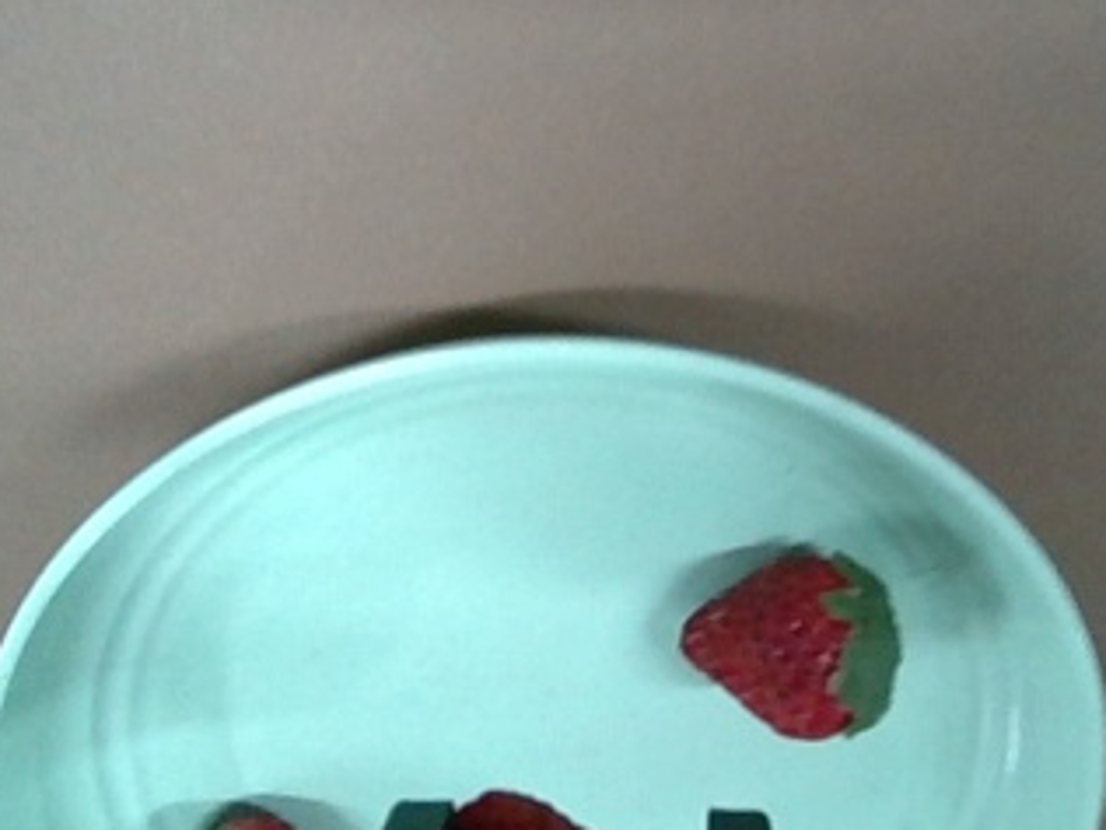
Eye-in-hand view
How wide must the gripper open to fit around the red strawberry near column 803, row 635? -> 3.3 cm.
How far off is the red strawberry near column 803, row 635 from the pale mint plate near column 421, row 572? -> 6.8 cm.
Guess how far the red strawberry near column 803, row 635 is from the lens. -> 23.0 cm.
